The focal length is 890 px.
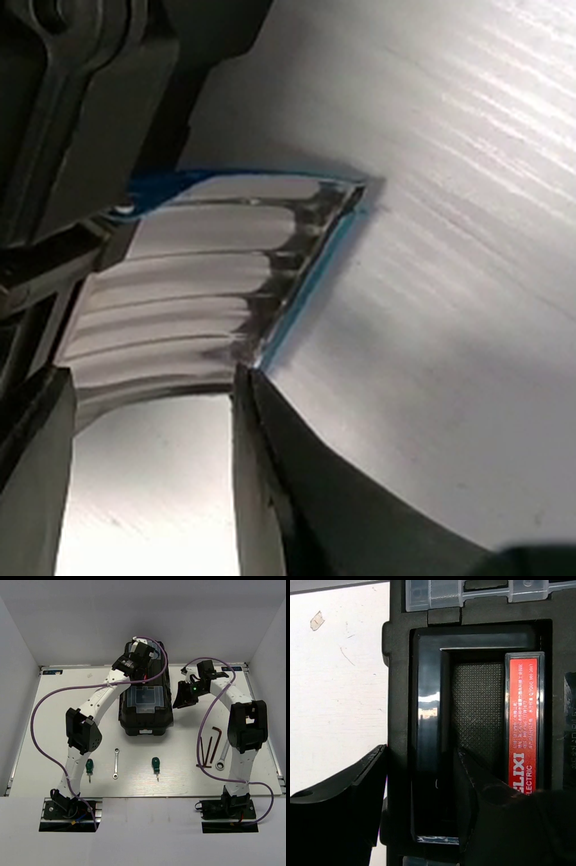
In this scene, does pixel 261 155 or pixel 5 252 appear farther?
pixel 261 155

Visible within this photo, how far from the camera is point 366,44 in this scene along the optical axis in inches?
7.81

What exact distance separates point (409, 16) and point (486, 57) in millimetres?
19

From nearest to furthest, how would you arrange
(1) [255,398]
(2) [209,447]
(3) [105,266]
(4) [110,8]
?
(4) [110,8]
(1) [255,398]
(3) [105,266]
(2) [209,447]

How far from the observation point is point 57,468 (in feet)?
0.437

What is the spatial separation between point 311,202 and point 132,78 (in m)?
0.085

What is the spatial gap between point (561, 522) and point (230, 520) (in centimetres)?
9.5

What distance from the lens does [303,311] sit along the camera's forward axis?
22.4 cm

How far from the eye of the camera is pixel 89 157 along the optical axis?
0.398 ft

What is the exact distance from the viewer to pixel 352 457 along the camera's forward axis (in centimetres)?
23.4

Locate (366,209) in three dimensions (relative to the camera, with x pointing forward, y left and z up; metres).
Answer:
(0.211, -0.018, 0.018)

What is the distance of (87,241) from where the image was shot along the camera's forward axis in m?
0.148

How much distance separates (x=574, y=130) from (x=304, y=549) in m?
0.133

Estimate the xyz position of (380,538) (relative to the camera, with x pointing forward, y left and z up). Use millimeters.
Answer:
(81, -8, -22)

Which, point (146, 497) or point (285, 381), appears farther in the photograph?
point (146, 497)

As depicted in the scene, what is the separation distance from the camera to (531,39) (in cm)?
18.3

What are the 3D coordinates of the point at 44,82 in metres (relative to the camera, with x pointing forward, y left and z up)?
(0.109, 0.031, 0.026)

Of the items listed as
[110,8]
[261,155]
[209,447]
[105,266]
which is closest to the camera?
[110,8]

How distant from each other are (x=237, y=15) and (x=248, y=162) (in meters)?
0.043

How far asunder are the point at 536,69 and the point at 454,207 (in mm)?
34

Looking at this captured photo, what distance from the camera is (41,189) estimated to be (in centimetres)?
11.7

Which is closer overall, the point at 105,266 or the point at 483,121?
the point at 105,266

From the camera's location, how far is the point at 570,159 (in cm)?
18.7
